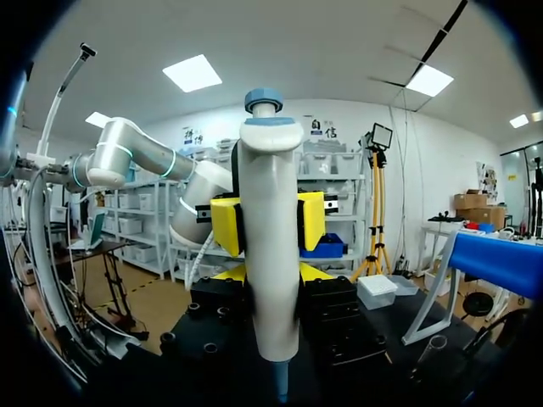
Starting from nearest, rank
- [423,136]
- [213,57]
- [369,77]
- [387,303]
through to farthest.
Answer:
[387,303]
[213,57]
[369,77]
[423,136]

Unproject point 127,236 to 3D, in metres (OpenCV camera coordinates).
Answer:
(-2.358, 0.603, 2.095)

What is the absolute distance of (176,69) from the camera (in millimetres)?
1437

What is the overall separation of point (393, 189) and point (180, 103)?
136.29 inches

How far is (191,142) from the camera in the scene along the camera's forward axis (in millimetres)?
2562

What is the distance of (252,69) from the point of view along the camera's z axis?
5.609 feet

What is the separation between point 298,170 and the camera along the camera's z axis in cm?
183.4

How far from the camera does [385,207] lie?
2140 mm

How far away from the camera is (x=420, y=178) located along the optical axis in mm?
2084

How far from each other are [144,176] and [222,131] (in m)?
1.434

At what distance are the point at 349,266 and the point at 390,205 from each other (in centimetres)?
101.7

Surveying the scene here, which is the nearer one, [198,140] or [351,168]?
[351,168]

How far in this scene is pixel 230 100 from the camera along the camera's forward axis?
93.75 inches

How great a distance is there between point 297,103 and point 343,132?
2.619 feet

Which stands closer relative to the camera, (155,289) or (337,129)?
(155,289)

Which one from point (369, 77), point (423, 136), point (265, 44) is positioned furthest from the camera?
point (423, 136)

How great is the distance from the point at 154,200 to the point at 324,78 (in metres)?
2.787

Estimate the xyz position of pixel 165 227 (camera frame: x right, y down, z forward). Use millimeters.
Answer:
(-1649, 437, 2294)

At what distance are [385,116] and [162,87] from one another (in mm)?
3315

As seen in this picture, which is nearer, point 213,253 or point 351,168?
point 351,168

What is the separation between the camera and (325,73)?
1.733 m

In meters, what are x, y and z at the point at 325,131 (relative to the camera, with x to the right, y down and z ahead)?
(0.694, -0.922, 2.293)

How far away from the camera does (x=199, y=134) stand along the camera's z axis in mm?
2550
